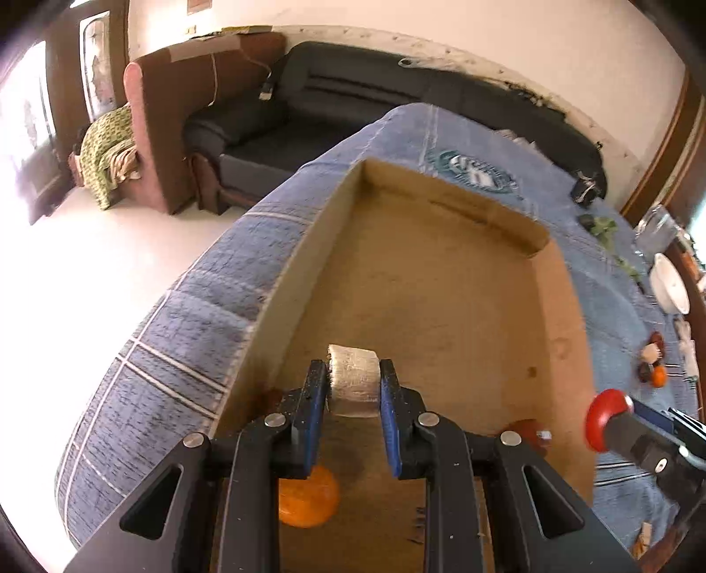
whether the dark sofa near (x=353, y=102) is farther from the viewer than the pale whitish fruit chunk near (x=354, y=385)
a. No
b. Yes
b
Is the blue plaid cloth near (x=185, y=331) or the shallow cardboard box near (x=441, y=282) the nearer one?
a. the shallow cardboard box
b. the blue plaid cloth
b
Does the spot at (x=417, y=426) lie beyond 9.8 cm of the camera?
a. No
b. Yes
a
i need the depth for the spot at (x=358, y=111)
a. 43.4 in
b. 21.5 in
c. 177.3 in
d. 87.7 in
a
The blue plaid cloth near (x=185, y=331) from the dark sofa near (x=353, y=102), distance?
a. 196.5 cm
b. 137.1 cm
b
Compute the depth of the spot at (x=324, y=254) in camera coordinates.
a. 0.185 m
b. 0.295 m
a
